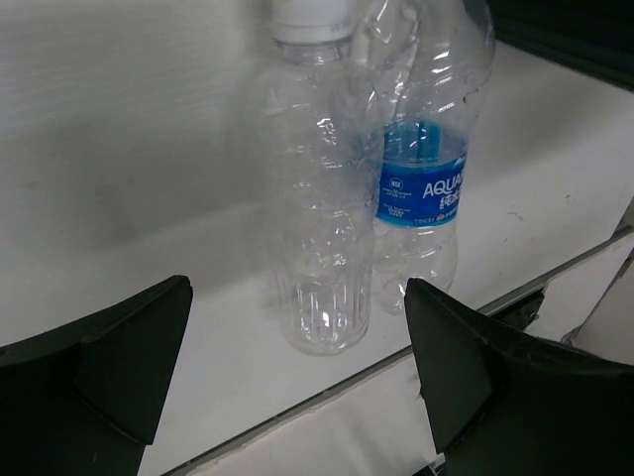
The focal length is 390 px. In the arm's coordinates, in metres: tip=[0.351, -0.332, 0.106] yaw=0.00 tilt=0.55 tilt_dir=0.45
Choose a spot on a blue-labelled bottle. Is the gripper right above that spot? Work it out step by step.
Blue-labelled bottle: pixel (428, 50)
Where the gripper would land: (221, 184)
Offset right in the image ≈ 0.112 m
Offset up in the image ≈ 0.061 m
Image right, in the arm's axes = (cos(yaw), sin(yaw)) = (cos(0.00), sin(0.00)) = (1.000, 0.000)
Image up, in the arm's axes = (-sin(yaw), cos(yaw)) = (0.000, 1.000)
Move = offset right × image right + offset up × image up = 0.112 × (1.000, 0.000) + 0.061 × (0.000, 1.000) = (0.112, 0.061) m
Goal = tip + move = (0.351, -0.332) + (0.112, 0.061) = (0.463, -0.271) m
Length of the move = √(0.112² + 0.061²) = 0.128 m
Lined up (within 0.02 m)? 0.128 ≥ 0.02, so no
